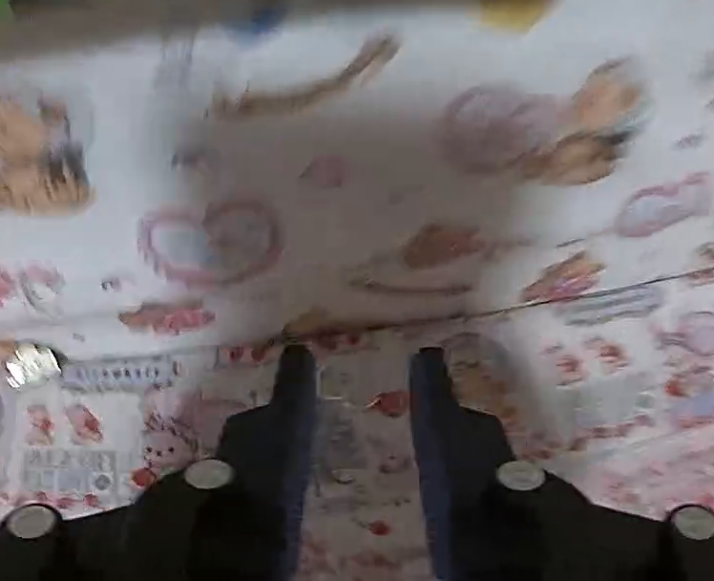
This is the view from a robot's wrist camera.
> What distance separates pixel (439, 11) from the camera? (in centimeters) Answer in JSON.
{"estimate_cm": 10.2}
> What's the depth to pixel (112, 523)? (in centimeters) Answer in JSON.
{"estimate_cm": 7.8}
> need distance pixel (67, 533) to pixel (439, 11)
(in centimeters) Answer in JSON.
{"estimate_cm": 11.0}
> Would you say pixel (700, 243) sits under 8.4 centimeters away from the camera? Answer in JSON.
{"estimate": false}
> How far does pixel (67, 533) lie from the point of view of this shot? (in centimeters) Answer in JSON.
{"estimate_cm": 7.3}
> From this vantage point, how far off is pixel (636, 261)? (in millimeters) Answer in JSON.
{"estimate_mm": 186}
